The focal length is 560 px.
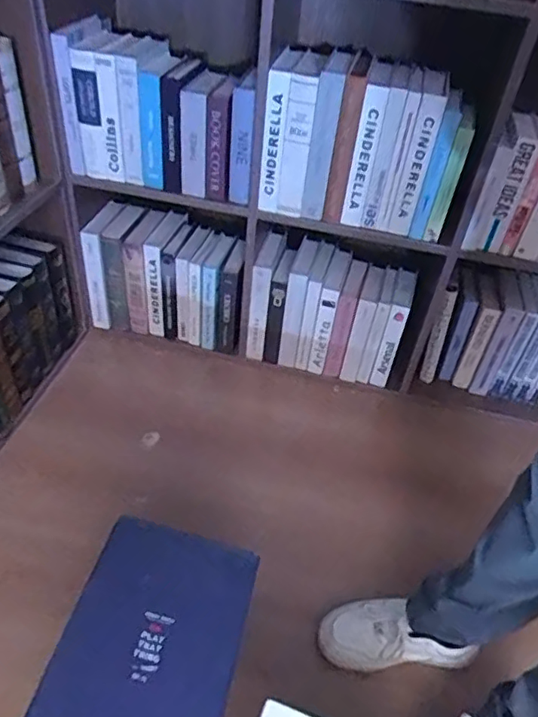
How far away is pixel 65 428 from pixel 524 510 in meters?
0.93

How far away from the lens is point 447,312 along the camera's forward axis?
49.16 inches

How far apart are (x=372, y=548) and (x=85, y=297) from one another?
0.85 metres

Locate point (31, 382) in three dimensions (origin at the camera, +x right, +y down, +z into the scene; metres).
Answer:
(-0.513, 0.053, 1.208)

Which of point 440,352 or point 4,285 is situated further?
point 440,352

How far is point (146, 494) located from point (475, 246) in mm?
808

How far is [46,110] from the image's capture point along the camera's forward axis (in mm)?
1024

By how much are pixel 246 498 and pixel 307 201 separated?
0.63 metres

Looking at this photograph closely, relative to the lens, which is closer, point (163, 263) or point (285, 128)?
point (285, 128)

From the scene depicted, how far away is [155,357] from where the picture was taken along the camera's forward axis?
1380mm

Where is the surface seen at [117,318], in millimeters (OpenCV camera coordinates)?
(-377, -101, 1395)

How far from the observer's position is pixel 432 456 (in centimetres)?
130.0

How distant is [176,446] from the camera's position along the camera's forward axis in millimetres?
1256

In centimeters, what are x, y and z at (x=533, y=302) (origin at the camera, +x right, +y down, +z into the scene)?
(56.6, -12.0, 119.9)

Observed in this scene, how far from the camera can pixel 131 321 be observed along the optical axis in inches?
54.11

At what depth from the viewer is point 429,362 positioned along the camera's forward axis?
1.32 metres

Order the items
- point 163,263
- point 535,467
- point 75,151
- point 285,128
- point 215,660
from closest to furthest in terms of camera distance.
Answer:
1. point 215,660
2. point 535,467
3. point 285,128
4. point 75,151
5. point 163,263

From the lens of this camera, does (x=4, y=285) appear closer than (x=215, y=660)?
No

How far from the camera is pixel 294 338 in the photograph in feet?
4.26

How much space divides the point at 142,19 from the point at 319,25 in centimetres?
36.9

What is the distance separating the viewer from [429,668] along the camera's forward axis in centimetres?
90.5

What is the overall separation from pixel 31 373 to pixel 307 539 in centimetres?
68.4

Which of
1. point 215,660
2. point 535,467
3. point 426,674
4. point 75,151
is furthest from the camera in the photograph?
point 75,151
